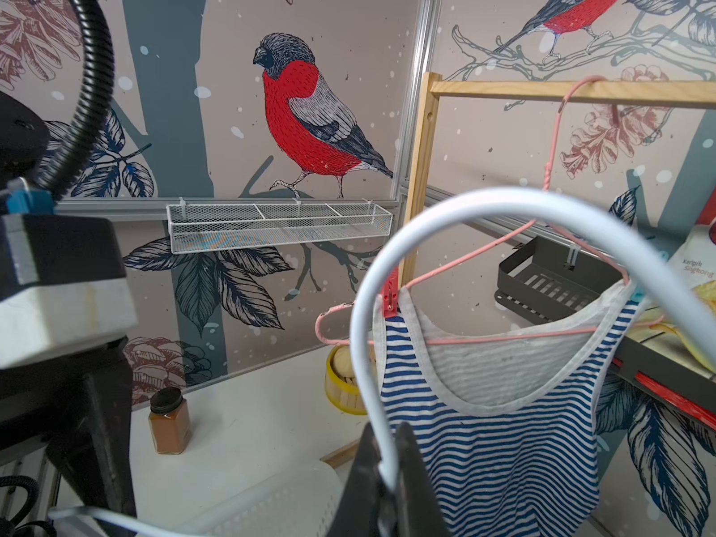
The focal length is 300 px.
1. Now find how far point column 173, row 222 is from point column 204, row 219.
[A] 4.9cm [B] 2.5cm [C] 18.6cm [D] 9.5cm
[A]
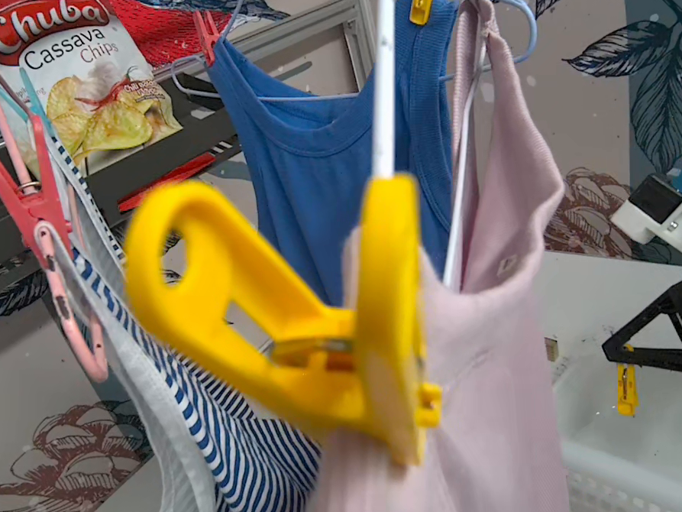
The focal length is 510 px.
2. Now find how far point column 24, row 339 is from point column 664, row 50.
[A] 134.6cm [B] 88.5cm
[B]
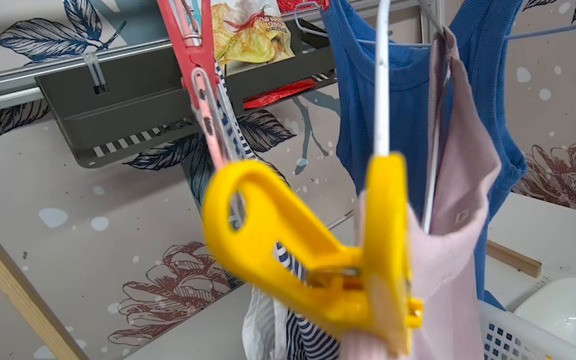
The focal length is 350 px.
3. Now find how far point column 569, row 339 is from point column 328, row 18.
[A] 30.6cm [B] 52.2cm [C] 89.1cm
[B]
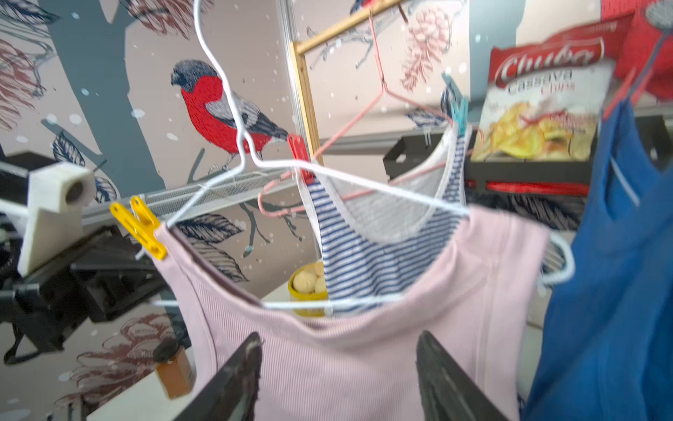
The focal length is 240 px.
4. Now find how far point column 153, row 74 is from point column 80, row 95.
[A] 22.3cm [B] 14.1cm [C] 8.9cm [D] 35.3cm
[B]
